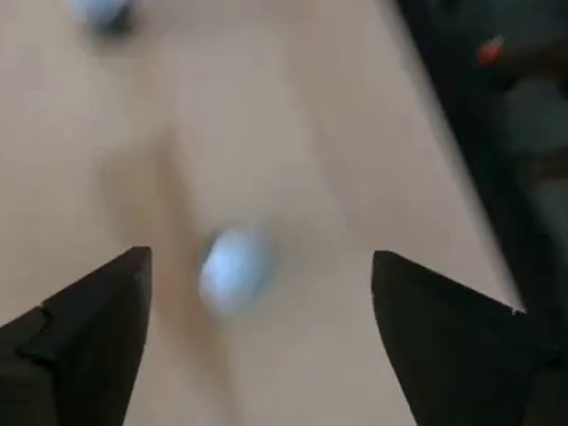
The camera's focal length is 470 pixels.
* **Euclidean distance to the small white-capped bottle at (235, 268) from fingertips (cm):** 2.1
